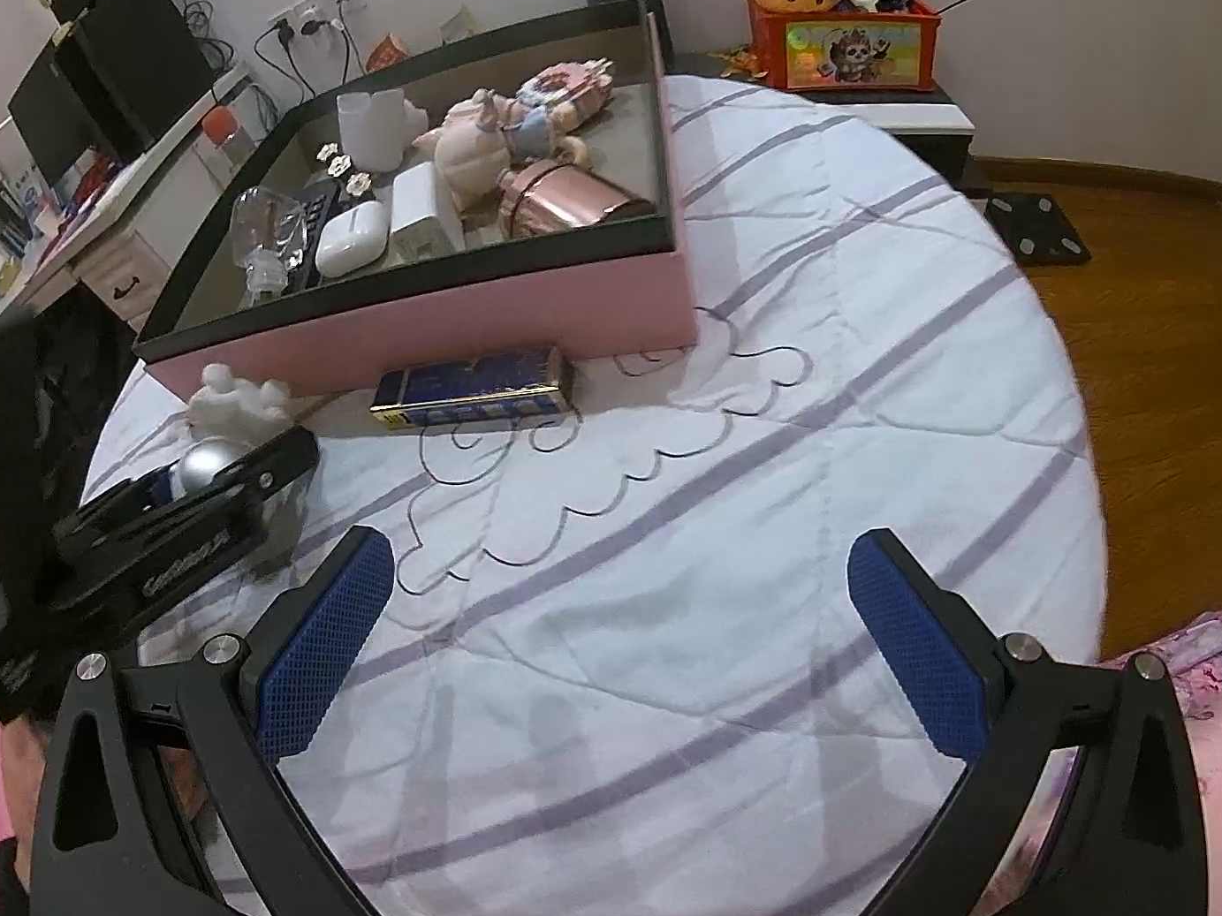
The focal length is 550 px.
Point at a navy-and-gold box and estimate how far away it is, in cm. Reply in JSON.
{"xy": [506, 385], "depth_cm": 18.9}
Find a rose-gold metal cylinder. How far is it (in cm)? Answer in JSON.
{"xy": [546, 198], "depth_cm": 18.8}
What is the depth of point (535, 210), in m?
0.189
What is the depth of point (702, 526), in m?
0.158
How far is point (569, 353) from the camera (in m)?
0.200
